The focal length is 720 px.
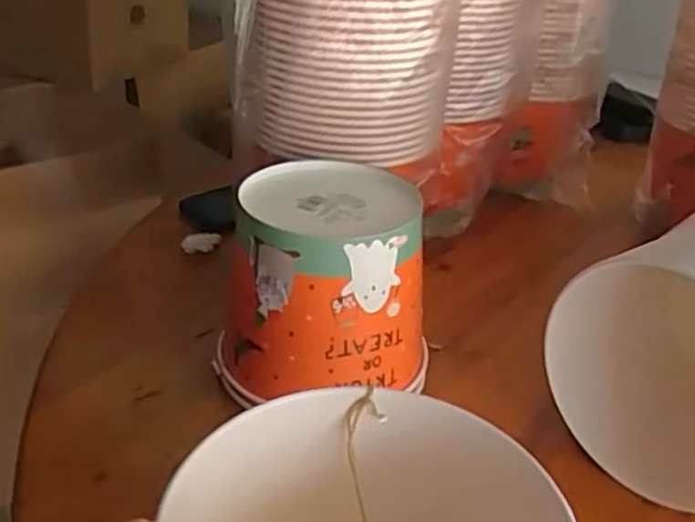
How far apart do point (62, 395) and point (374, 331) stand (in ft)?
0.758

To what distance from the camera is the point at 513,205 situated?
892mm

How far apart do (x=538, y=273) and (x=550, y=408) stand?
0.208 m

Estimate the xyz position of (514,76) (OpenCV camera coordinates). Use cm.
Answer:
(17.0, -18.8, 73.1)

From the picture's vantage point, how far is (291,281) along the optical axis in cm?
47.0

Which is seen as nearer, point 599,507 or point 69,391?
point 599,507

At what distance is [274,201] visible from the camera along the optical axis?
0.519m

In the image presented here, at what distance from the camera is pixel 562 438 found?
20.88 inches

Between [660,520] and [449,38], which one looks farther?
[449,38]

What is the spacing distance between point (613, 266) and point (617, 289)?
0.074 metres

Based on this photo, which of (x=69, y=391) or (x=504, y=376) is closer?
(x=69, y=391)

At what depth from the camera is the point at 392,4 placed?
546 millimetres

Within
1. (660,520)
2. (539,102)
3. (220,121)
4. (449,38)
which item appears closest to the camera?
(660,520)

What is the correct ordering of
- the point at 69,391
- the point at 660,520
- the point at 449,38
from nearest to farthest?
1. the point at 660,520
2. the point at 69,391
3. the point at 449,38

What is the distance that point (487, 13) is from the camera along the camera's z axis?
2.259 ft

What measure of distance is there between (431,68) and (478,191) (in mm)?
215

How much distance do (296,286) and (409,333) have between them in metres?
0.100

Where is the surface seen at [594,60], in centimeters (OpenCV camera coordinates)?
(27.5, -22.3, 80.1)

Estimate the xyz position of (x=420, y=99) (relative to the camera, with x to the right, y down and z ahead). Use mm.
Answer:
(61, -135, 603)

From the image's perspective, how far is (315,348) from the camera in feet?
1.599

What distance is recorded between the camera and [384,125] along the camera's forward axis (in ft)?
1.978

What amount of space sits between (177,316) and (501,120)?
384 millimetres

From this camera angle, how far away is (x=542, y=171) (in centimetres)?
88.1
